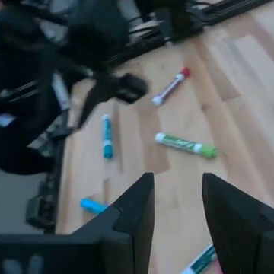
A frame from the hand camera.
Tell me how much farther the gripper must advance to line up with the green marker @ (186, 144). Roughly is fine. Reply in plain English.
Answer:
The green marker @ (186, 144) is 31 centimeters ahead.
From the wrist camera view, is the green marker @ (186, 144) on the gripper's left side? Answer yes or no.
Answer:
no
